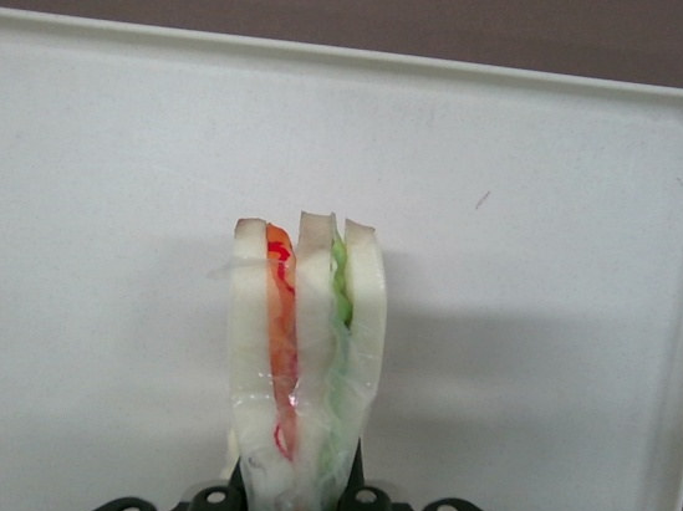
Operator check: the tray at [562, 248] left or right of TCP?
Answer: right
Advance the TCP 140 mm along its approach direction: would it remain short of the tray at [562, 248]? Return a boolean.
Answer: false
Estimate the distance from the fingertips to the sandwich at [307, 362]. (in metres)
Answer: approx. 0.050 m
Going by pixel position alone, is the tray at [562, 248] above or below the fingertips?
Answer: above
